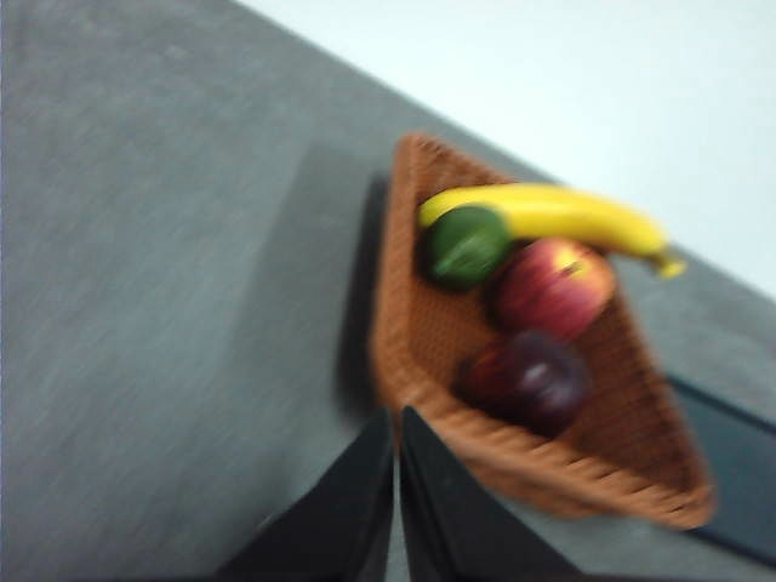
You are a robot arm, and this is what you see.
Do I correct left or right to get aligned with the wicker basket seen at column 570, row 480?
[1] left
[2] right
2

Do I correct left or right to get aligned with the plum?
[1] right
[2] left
1

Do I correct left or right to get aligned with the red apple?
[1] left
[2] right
2

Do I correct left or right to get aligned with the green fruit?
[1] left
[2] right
2

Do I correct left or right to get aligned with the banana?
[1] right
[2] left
1

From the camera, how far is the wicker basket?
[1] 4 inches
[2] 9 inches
2

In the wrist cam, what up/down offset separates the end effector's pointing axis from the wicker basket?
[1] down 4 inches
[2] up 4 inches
1

